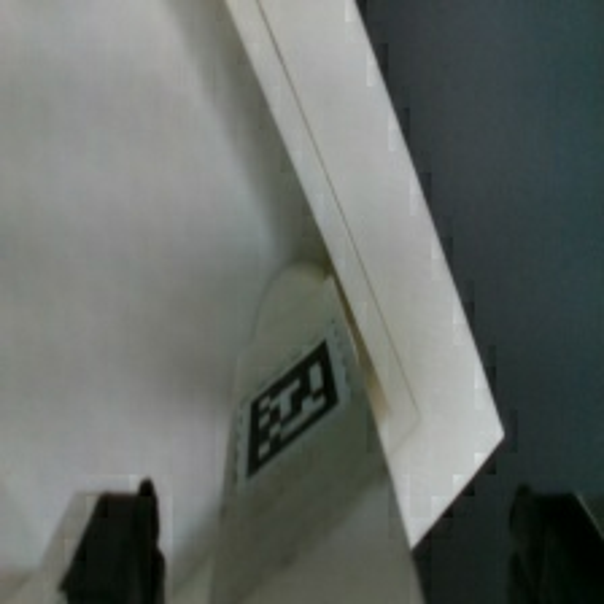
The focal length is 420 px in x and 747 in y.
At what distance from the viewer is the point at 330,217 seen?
11.8 centimetres

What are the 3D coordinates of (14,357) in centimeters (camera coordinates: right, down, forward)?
(-9.8, 1.1, 14.4)

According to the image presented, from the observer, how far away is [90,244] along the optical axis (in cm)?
14.0

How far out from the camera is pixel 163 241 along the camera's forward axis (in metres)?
0.142

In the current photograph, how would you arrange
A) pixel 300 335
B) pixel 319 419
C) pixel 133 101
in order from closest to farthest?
pixel 319 419
pixel 300 335
pixel 133 101

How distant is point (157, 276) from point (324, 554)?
99 millimetres

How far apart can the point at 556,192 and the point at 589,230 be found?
16mm

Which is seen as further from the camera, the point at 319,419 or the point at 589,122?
the point at 589,122

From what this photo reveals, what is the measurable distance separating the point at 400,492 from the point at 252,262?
0.210 ft

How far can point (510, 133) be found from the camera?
0.149m

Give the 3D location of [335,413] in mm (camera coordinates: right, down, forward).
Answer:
(6, 13, 82)

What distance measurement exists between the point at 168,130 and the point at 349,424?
0.295 feet

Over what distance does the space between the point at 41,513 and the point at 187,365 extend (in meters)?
0.062

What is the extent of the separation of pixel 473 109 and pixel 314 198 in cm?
6.6

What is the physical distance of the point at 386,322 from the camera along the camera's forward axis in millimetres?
124

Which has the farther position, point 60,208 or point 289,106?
point 60,208

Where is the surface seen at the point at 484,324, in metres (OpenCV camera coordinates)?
(0.066, 0.006, 0.159)

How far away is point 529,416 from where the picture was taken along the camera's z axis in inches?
6.56

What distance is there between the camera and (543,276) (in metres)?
0.158

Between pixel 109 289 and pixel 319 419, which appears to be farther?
pixel 109 289

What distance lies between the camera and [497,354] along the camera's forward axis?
0.529 feet

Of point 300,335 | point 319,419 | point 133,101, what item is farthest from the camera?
point 133,101

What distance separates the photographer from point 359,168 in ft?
0.383
